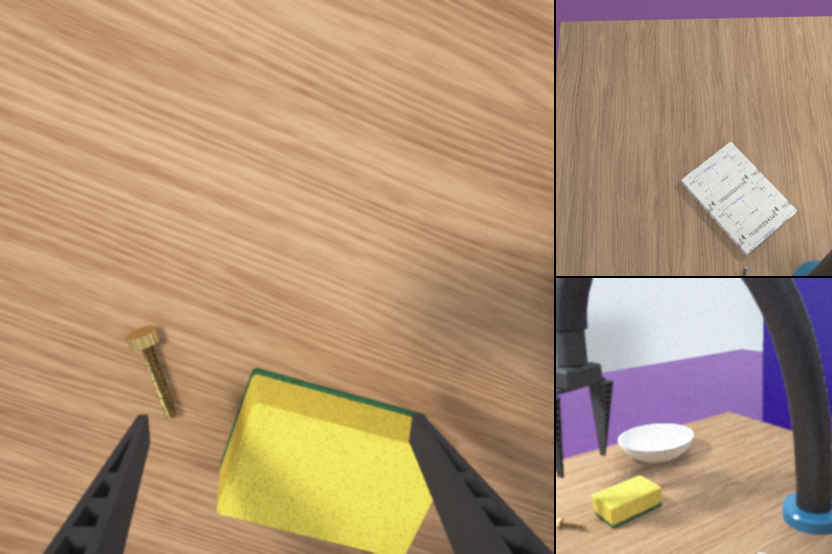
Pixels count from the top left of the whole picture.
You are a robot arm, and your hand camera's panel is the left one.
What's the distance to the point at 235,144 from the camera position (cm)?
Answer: Maybe 20.0 cm.
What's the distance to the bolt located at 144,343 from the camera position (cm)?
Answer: Maybe 20.8 cm.
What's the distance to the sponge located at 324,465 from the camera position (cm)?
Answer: Maybe 20.6 cm.
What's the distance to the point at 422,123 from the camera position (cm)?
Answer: Maybe 20.2 cm.
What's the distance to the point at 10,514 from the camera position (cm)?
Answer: Maybe 24.6 cm.
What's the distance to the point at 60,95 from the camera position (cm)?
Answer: Maybe 19.0 cm.
